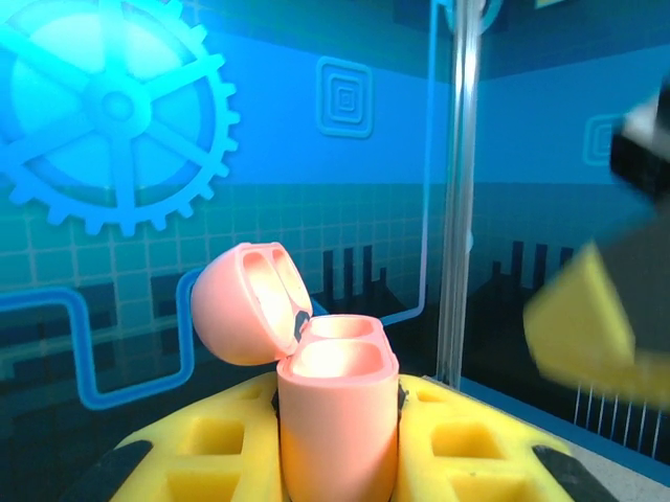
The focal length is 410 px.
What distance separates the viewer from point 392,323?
779 millimetres

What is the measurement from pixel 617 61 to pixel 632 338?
0.660 meters

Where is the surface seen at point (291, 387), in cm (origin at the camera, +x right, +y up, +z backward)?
(-0.7, -2.2, -6.5)

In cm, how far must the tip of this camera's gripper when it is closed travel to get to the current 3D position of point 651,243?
10.9

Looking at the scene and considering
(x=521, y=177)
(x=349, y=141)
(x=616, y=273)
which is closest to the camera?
(x=616, y=273)

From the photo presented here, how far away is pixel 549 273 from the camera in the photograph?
711mm

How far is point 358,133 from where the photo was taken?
2.192 feet

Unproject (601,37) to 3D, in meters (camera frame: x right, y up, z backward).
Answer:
(0.404, 0.324, -0.611)

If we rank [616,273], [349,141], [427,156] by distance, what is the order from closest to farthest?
[616,273], [349,141], [427,156]

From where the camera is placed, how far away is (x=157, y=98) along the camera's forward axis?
47.6 cm

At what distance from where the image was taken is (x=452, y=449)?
6.7 centimetres

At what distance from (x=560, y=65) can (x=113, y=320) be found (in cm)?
76.0

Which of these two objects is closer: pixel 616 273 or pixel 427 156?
pixel 616 273

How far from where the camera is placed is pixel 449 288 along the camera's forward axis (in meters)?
0.848

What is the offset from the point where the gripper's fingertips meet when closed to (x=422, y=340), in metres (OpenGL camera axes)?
(0.180, -0.152, -0.750)

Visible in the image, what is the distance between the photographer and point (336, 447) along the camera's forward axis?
0.064 m

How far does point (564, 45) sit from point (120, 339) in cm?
78.1

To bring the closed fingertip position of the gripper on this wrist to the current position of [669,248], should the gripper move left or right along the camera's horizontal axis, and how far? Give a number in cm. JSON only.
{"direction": "right", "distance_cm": 10.1}

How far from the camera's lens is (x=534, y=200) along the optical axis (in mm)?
718

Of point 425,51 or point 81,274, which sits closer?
point 81,274

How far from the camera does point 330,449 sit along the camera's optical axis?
6.4cm

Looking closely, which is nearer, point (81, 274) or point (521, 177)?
point (81, 274)

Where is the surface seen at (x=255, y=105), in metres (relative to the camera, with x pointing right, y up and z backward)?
(-0.107, 0.198, -0.553)

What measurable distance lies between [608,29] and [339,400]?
764mm

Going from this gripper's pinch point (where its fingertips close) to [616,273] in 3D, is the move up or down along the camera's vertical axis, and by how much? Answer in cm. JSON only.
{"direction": "up", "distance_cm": 2.7}

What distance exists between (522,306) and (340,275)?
35.3 centimetres
